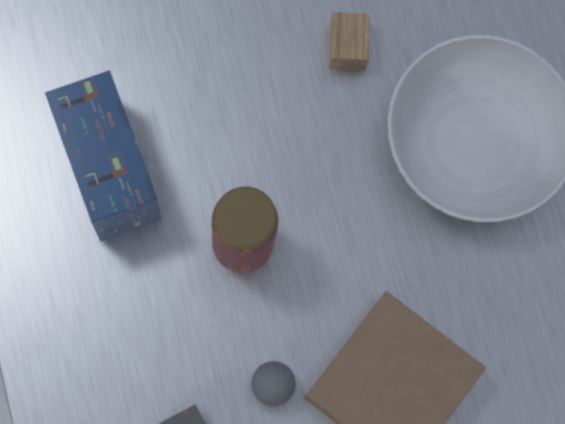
What's the depth to the bowl at column 483, row 128 in metres? Answer in JSON.
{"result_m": 1.37}
Estimate how far the spot at pixel column 465, row 193 lies from the block at column 349, row 41 in the physical scene. I need it in metres. Answer in JSON.
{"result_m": 0.19}
what is distance of the box at column 104, row 155 to the camera
I need it in metres. Answer in JSON.
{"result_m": 1.25}
Compute the depth of the block at column 349, row 41 in camera coordinates. I need it in metres. Answer in JSON.
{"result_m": 1.35}
How far away from the viewer does the ball at column 273, row 383 sit in metres? Answer in JSON.
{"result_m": 1.27}
The spot at pixel column 465, row 193 — depth in metres? Answer in JSON.
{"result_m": 1.35}
If you measured straight from the box at column 104, row 155 to the ball at column 273, row 383 with a ruler, what would you get in metres? Answer in JSON.
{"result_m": 0.26}
Is the spot at pixel column 135, row 80 less than 2m away from where the picture was taken? Answer in JSON.
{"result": true}
